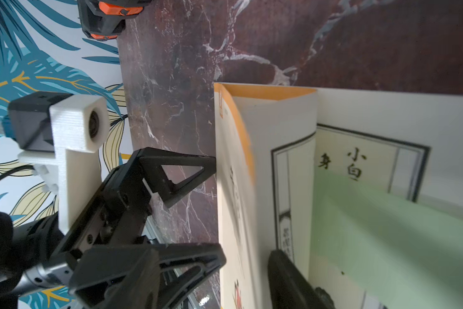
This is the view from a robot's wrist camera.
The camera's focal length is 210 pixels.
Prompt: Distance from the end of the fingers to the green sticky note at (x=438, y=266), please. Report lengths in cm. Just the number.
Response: 8.9

